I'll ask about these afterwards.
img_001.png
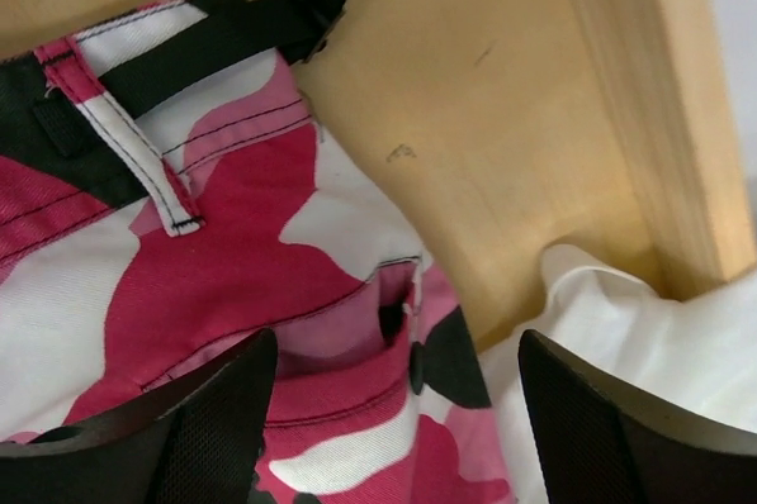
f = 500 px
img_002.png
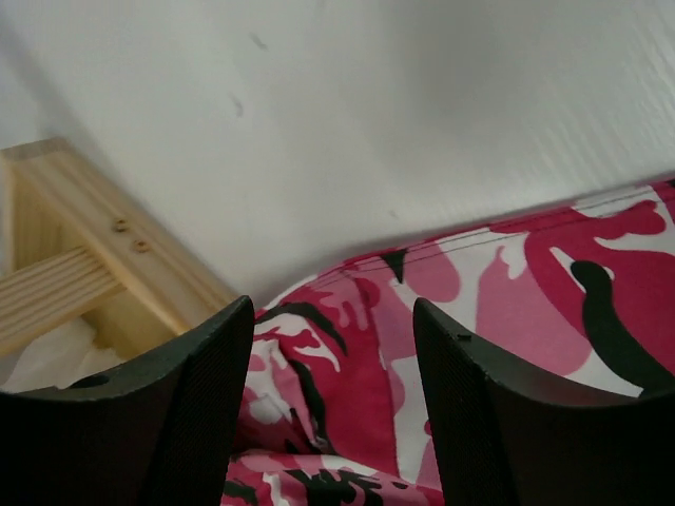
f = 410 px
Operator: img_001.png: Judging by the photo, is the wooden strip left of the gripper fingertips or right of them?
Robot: right
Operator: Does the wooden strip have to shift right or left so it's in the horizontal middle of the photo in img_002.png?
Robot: right
